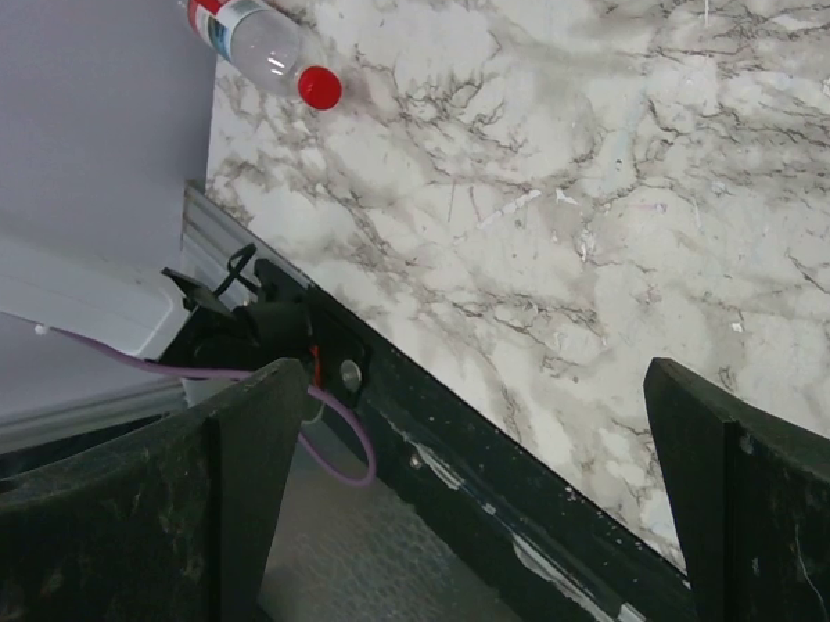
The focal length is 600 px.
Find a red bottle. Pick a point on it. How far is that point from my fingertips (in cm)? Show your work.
Where the fingertips would meet: at (471, 368), depth: about 14.9 cm
Red bottle: at (254, 39), depth: about 49.6 cm
Forward = object depth - fingertip depth = 49.6 - 14.9 = 34.7 cm
Right of the fingertips: about -19.7 cm
Down from the fingertips: about -23.0 cm
Straight-line distance = sqrt(forward^2 + right^2 + down^2) = sqrt(34.7^2 + (-19.7)^2 + (-23.0)^2) = 46.1 cm
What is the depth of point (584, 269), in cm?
37.6
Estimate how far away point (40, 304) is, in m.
0.39
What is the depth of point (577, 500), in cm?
40.4
